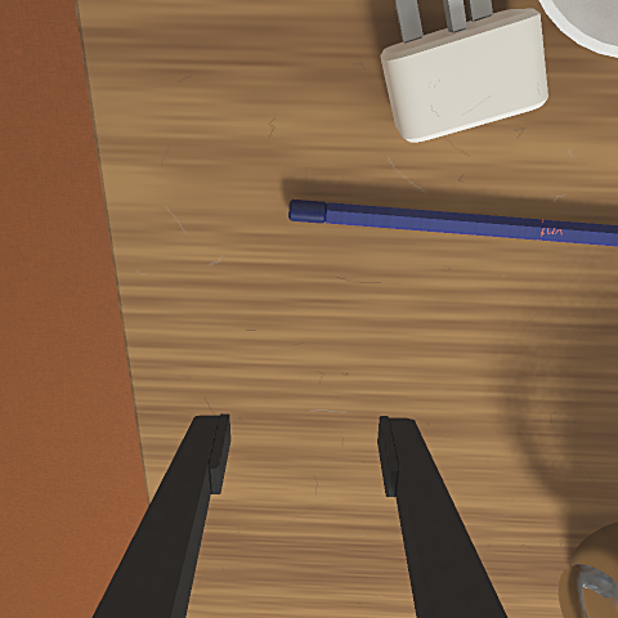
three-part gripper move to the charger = 0.045 meters to the right, 0.074 meters up, 0.069 meters forward
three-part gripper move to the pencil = 0.060 meters to the right, 0.018 meters up, 0.097 meters forward
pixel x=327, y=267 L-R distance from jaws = 0.008 meters to the right
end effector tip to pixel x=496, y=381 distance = 0.146 meters
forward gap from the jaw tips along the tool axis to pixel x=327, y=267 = 0.107 meters
